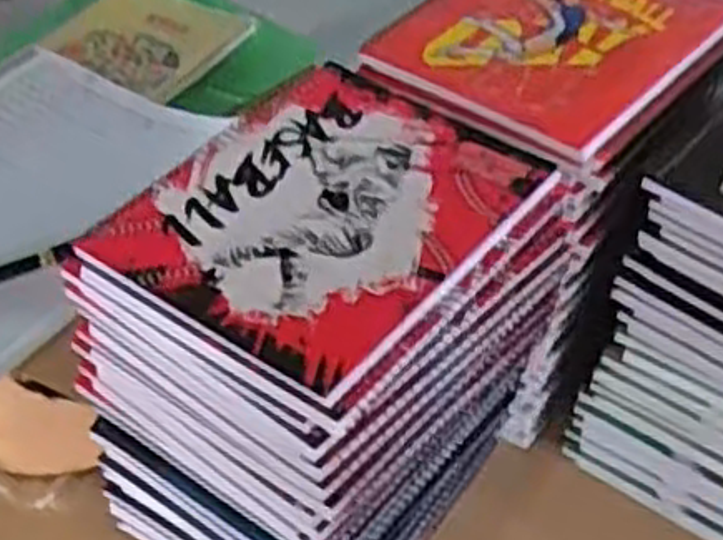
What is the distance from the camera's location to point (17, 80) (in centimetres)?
86.9

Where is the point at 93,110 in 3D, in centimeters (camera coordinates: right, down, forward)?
(-20.3, -12.1, 84.4)

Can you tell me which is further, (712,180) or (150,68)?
(150,68)

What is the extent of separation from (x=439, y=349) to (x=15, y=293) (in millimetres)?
307

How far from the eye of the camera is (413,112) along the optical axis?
0.612 meters

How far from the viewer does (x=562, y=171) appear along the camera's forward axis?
599 millimetres

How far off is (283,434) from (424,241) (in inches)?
4.60

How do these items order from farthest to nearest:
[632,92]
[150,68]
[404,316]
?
[150,68] → [632,92] → [404,316]

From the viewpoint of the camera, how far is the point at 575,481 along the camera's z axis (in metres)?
0.734

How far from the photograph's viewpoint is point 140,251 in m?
0.510

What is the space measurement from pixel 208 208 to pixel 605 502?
1.140 feet

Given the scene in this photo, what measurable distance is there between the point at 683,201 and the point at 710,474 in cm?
19.2

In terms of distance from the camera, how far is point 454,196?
55.4 centimetres

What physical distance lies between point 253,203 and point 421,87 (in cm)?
14.1

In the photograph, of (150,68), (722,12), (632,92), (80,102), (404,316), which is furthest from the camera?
(150,68)

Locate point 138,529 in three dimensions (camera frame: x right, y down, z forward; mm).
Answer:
(-132, 154, 654)

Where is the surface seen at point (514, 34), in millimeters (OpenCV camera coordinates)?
(91, -140, 680)

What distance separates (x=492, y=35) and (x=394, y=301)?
0.240m

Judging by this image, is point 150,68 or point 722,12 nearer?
point 722,12

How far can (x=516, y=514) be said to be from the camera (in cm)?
71.9

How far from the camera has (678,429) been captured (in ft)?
2.224

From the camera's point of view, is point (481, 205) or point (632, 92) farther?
point (632, 92)

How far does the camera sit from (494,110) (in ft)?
2.026
